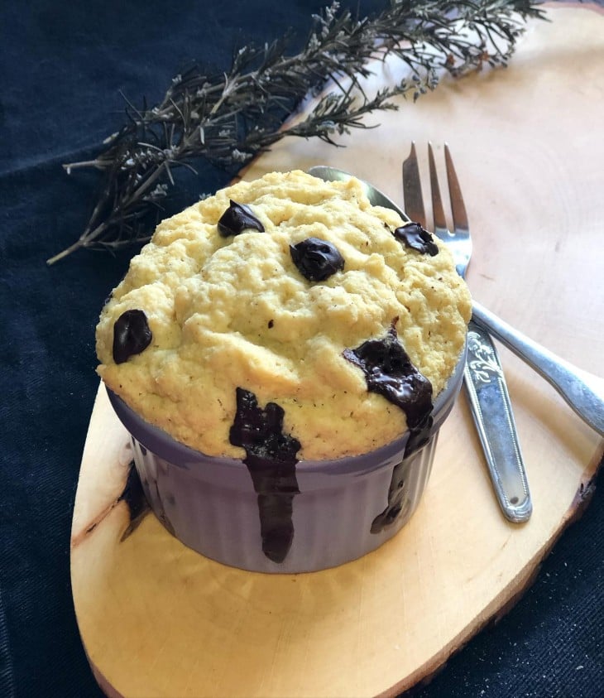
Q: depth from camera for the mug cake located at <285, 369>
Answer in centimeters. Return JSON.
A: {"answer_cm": 28.2}
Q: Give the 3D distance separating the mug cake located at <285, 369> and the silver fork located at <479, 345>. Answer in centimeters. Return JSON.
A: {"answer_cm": 10.0}
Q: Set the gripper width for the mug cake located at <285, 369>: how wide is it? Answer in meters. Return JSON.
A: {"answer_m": 0.091}
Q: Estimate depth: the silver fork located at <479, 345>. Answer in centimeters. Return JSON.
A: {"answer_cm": 36.2}
